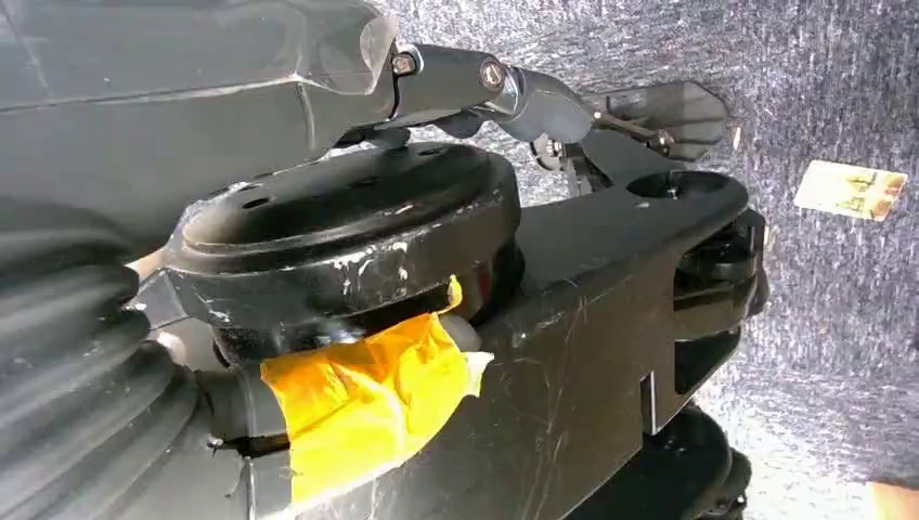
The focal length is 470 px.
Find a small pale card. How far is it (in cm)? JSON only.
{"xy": [850, 190], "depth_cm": 54.8}
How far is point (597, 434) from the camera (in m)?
0.18
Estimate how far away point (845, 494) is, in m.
0.76
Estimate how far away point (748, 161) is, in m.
0.57
